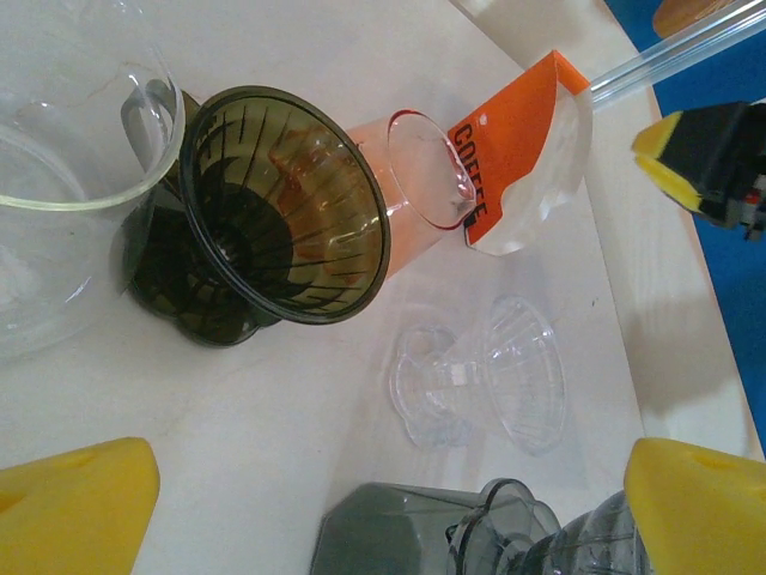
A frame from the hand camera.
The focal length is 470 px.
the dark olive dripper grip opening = 11.5 centimeters
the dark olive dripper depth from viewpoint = 25.4 centimeters
